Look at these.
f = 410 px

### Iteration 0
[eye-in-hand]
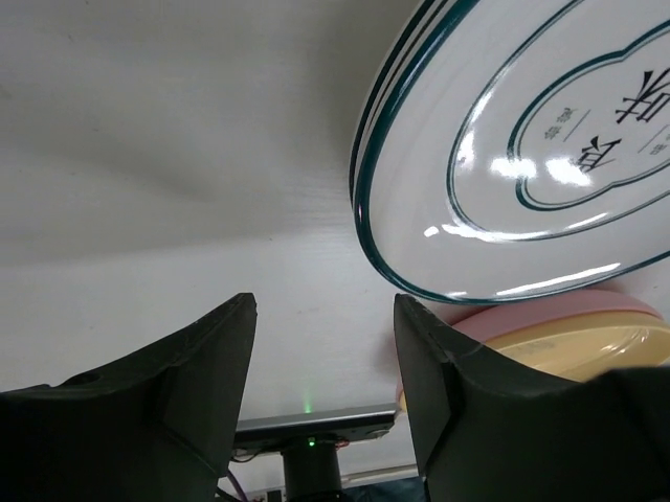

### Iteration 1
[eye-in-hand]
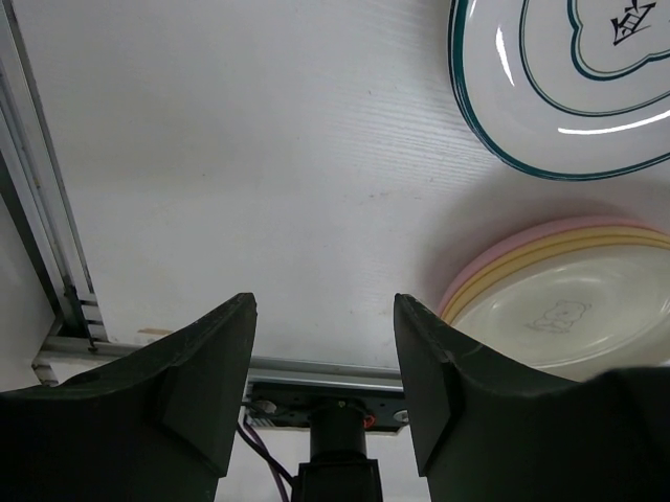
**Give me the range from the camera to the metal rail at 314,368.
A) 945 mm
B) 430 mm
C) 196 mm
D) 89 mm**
B) 430 mm

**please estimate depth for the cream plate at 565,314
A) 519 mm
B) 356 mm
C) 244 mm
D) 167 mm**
B) 356 mm

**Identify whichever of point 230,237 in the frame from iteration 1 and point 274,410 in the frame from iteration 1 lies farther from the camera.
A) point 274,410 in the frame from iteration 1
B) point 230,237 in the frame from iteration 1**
A) point 274,410 in the frame from iteration 1

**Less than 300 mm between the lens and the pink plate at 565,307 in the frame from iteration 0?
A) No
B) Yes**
B) Yes

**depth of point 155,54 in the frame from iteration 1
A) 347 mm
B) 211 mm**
B) 211 mm

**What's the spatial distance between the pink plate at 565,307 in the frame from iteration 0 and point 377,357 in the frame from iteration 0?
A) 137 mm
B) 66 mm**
A) 137 mm

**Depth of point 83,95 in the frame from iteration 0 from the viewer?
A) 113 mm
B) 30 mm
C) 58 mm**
A) 113 mm

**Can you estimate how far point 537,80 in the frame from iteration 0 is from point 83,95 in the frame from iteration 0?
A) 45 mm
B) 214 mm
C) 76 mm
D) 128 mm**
D) 128 mm

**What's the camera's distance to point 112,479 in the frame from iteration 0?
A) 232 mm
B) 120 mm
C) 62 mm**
C) 62 mm

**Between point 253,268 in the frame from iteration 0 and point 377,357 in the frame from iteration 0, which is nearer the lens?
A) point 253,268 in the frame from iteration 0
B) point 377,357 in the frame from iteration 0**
A) point 253,268 in the frame from iteration 0

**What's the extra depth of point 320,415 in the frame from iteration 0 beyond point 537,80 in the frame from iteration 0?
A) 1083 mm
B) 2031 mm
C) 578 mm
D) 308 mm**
D) 308 mm

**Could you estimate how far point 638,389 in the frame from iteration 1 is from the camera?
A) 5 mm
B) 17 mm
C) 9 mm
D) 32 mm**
D) 32 mm

